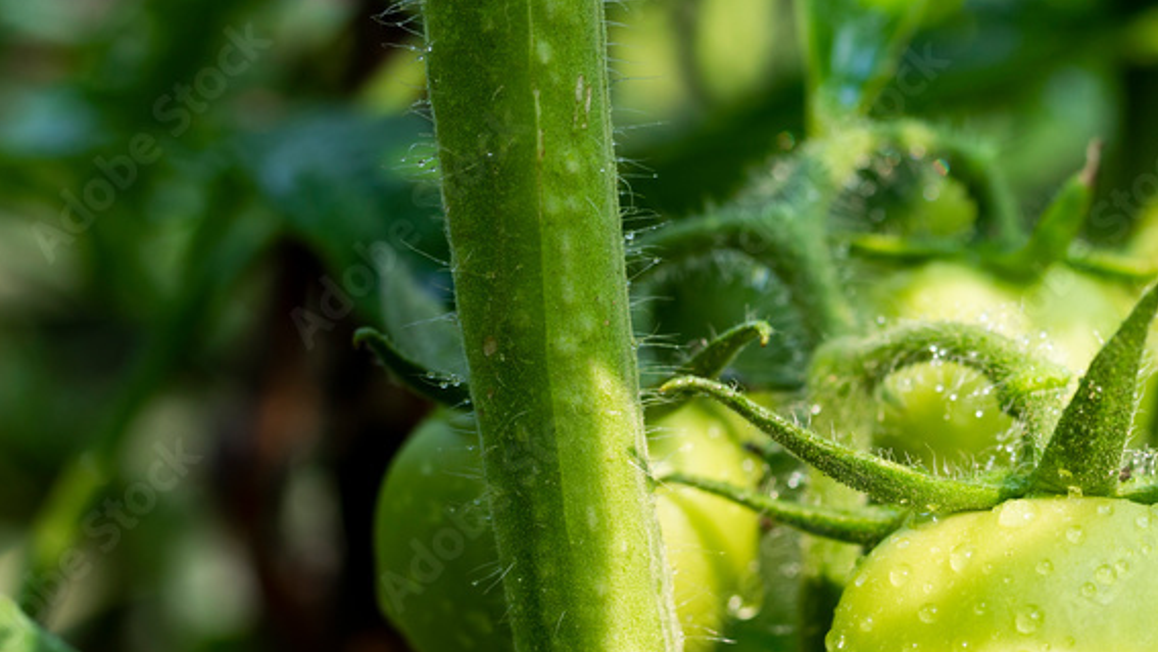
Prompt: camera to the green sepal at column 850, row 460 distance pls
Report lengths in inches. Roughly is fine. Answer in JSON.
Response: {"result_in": 10}

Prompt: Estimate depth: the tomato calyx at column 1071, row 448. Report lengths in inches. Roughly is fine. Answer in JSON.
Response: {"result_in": 10}

